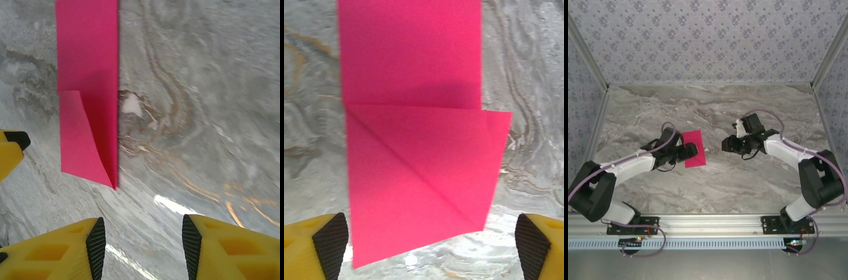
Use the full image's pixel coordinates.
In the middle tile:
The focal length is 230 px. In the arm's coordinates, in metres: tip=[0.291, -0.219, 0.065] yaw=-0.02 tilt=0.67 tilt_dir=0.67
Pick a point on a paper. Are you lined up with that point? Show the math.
Paper: pixel (413, 145)
Spot straight below the gripper: (386, 196)
Offset right in the image: about 0.015 m
Offset up in the image: about 0.030 m
Image right, in the arm's axes = (cos(yaw), sin(yaw)) = (cos(-0.02), sin(-0.02)) = (1.000, -0.020)
Image up, in the arm's axes = (-sin(yaw), cos(yaw)) = (0.020, 1.000)
Move = offset right * image right + offset up * image up = 0.015 * (1.000, -0.020) + 0.030 * (0.020, 1.000) = (0.016, 0.030) m
New position = tip + move = (0.291, -0.219) + (0.016, 0.030) = (0.307, -0.189) m
Distance to move = sqrt(0.016^2 + 0.030^2) = 0.034 m
Lined up (within 0.02 m)? 0.034 >= 0.02, so no
